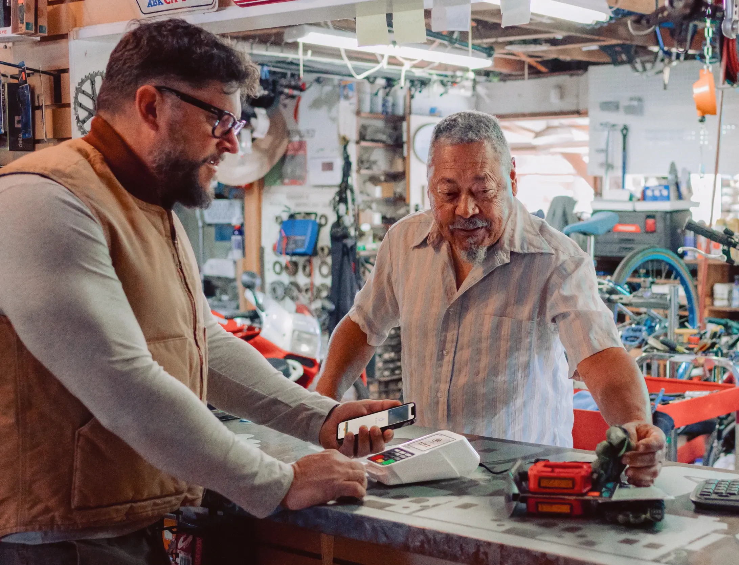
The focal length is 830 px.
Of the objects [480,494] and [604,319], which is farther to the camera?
[604,319]

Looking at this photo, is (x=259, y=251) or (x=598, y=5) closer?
(x=598, y=5)

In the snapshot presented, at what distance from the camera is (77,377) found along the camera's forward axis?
1351 mm

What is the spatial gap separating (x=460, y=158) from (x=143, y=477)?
47.7 inches

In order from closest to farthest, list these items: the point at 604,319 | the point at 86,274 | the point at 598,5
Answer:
the point at 86,274, the point at 604,319, the point at 598,5

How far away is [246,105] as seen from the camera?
759cm

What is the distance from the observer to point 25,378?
143 cm

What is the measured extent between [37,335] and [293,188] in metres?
7.00

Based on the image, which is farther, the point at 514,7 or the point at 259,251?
the point at 259,251

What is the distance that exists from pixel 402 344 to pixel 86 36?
1.88m

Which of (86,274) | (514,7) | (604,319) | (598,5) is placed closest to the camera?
(86,274)

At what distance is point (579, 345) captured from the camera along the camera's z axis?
7.03 feet

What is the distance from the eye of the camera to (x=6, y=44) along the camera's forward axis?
11.8 ft

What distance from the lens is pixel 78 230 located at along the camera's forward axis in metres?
1.37

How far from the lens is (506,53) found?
25.9 ft

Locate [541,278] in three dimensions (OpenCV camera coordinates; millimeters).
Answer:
(476, -10, 2311)

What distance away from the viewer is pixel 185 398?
1408 millimetres

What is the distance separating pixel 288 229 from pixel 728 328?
163 inches

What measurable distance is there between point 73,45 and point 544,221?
211cm

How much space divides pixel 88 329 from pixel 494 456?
3.28 feet

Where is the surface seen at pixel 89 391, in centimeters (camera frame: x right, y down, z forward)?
(-46, 18, 136)

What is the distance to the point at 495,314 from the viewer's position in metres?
2.33

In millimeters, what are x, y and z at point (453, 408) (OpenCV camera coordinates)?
(237, 356, 2355)
